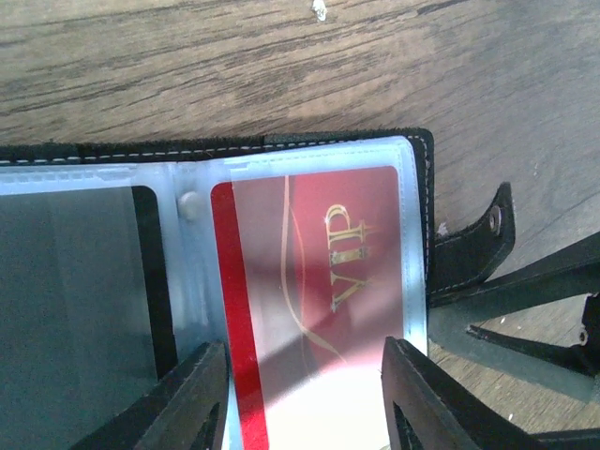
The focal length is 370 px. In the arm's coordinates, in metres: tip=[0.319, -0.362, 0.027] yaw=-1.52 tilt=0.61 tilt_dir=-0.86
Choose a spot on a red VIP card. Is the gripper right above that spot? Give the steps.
Red VIP card: pixel (309, 243)
Where the gripper would land: (298, 356)
Offset right in the image ≈ 0.004 m
Offset up in the image ≈ 0.030 m
Image right, in the arm's axes = (cos(yaw), sin(yaw)) = (cos(-1.52), sin(-1.52)) = (0.051, -0.999)
Image up, in the arm's axes = (-sin(yaw), cos(yaw)) = (0.999, 0.051)
Move = offset right · image right + offset up · image up = 0.004 · (0.051, -0.999) + 0.030 · (0.999, 0.051) = (0.030, -0.002) m
Target = tip + move = (0.319, -0.362) + (0.030, -0.002) = (0.349, -0.364) m
Distance to move = √(0.030² + (-0.002)²) = 0.030 m
Lined up (within 0.02 m)? 0.030 ≥ 0.02, so no
